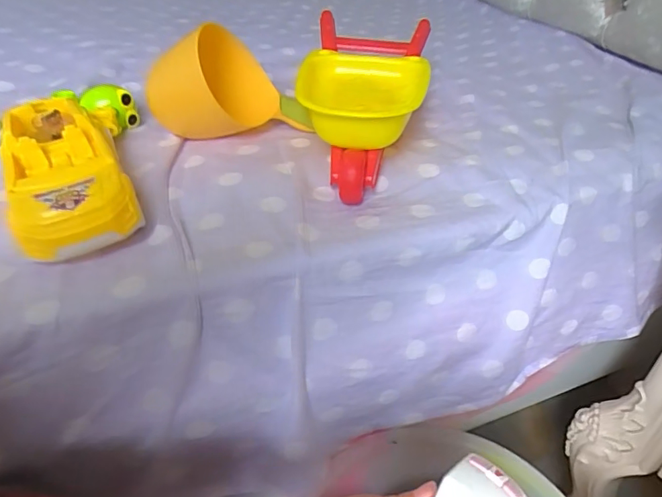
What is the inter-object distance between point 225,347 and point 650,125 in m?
0.553

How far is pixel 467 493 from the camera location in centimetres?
25.9

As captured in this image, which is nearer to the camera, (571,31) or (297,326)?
(297,326)

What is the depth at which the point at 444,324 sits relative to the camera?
477mm

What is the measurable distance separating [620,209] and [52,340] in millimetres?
532

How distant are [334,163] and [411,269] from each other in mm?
128

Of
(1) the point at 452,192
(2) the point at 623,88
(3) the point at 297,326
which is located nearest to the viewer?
(3) the point at 297,326

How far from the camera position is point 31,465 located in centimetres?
37.5

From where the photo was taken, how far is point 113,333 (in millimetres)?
369

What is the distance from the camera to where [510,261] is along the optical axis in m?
0.478

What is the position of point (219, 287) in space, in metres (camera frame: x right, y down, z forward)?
(-0.086, 0.030, 0.391)

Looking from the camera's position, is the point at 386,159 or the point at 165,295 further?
the point at 386,159

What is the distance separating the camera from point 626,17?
68.9cm

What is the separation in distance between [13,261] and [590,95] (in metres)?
0.695

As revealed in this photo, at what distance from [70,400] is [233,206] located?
19.6 cm

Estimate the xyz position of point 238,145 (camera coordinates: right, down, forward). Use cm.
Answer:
(-9.9, -11.3, 53.5)

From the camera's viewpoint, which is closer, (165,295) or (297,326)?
(165,295)

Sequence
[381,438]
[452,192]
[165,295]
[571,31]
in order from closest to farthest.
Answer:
1. [165,295]
2. [452,192]
3. [381,438]
4. [571,31]

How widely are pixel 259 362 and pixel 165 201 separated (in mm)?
169

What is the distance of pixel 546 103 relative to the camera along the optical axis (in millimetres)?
621

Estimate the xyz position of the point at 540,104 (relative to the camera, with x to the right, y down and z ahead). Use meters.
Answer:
(0.282, -0.194, 0.622)

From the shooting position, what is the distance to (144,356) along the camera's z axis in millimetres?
380

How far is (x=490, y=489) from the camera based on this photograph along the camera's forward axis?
0.256m
